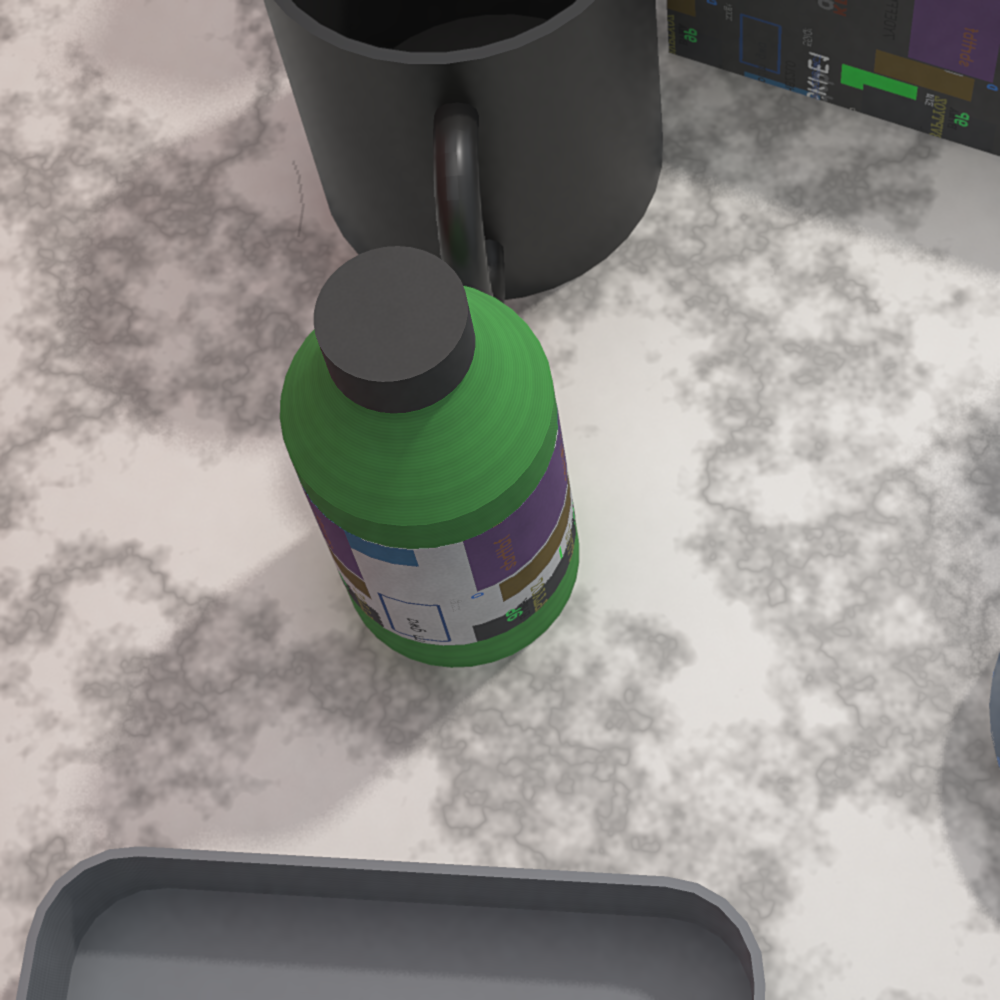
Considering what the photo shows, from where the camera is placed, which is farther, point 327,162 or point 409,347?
point 327,162

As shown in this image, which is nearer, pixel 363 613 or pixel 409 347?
pixel 409 347

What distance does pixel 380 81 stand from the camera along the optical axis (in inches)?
18.07

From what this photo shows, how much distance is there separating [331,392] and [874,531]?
151 millimetres

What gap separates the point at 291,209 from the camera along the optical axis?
1.829ft

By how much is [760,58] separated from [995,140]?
64 mm

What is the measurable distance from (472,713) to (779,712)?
0.234 feet

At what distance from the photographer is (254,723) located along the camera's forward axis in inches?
19.57

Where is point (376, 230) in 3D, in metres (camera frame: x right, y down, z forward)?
(-0.031, -0.067, 0.525)

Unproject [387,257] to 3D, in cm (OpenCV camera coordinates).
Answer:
(-2.2, -4.7, 41.0)

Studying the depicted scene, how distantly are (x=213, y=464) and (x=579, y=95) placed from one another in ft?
0.43

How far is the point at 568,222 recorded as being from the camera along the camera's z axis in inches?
20.32

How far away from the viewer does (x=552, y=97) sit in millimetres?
470

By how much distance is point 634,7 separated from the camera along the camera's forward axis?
47.3 cm

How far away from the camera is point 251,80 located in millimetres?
577

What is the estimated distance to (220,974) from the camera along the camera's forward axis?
46.9cm

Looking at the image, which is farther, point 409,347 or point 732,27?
point 732,27
